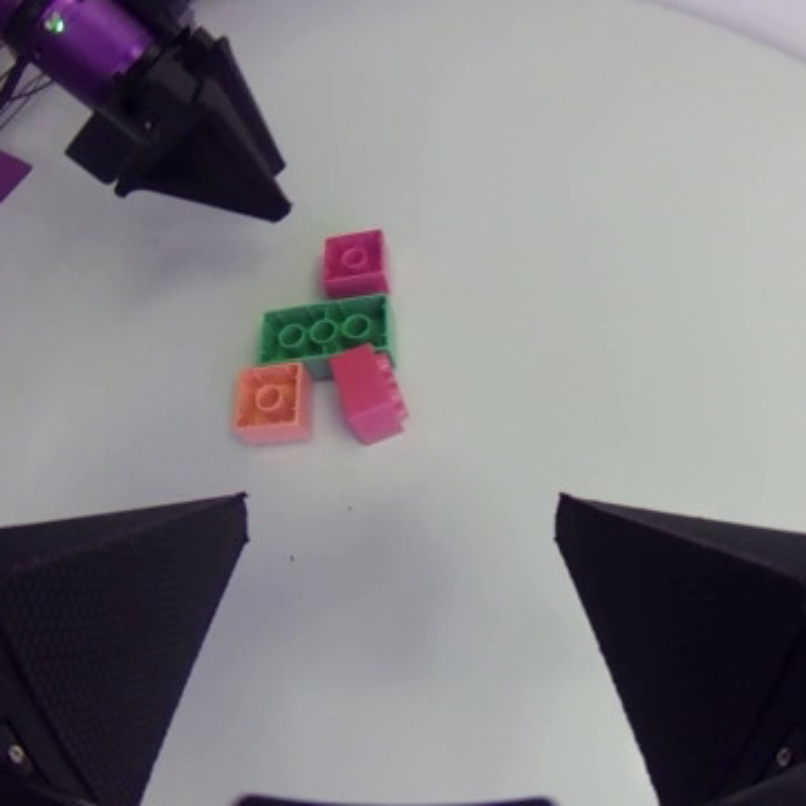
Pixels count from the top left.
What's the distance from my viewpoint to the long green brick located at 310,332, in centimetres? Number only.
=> 25.5
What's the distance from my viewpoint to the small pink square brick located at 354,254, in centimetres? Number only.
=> 26.0
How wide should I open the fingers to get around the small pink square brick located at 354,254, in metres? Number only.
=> 0.033
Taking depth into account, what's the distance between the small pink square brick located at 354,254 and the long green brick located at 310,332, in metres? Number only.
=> 0.047
